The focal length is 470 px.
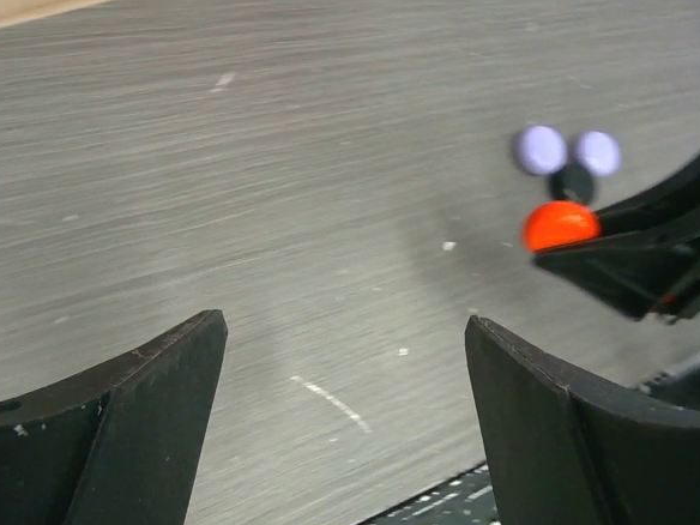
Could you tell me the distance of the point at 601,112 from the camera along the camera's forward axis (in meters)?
0.524

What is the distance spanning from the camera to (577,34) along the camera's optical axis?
532 mm

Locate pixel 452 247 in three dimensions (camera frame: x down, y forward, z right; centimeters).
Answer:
(-1.4, 43.3, 9.4)

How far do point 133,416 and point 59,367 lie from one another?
283 millimetres

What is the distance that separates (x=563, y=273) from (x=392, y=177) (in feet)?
0.555

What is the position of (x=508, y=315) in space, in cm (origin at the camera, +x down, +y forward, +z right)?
(5.0, 44.1, 15.0)

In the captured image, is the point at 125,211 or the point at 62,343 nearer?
the point at 62,343

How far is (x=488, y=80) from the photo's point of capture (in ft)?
1.573

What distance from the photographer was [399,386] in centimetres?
39.4

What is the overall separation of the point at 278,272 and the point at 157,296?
0.303 ft

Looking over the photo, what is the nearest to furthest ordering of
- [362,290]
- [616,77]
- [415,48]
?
1. [362,290]
2. [415,48]
3. [616,77]

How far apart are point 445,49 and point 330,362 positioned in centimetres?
32.5

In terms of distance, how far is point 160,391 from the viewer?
99 mm

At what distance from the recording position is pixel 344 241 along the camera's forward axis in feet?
1.312

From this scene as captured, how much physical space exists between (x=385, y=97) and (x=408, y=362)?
24.1 cm

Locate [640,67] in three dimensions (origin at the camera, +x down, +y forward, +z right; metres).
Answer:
(-0.233, 0.558, 0.347)

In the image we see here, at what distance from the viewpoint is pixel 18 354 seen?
1.022ft

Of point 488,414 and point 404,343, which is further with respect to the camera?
point 404,343

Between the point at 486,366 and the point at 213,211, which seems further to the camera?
the point at 213,211

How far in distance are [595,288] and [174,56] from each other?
1.206 ft

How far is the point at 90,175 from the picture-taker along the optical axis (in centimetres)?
34.4

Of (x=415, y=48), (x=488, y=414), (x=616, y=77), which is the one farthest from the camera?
(x=616, y=77)

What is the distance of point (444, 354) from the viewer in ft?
1.353
